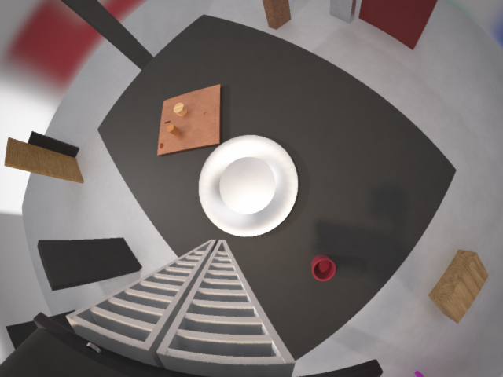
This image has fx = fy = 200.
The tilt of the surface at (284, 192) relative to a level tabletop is 14 deg.
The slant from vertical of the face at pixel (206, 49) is 90 deg.
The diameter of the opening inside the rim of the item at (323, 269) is 3.9 centimeters.
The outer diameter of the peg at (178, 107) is 3.1 centimeters.
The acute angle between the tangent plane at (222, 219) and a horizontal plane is 13 deg.
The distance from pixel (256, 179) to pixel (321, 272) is 24.5 centimeters.
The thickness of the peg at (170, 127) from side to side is 2.2 centimeters.
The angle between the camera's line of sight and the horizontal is 75 deg.
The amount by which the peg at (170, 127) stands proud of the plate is 3.0 centimeters.
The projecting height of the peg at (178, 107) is 2.2 centimeters.
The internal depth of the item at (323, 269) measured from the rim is 4.4 centimeters.
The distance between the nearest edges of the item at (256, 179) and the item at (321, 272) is 10.4 centimeters.
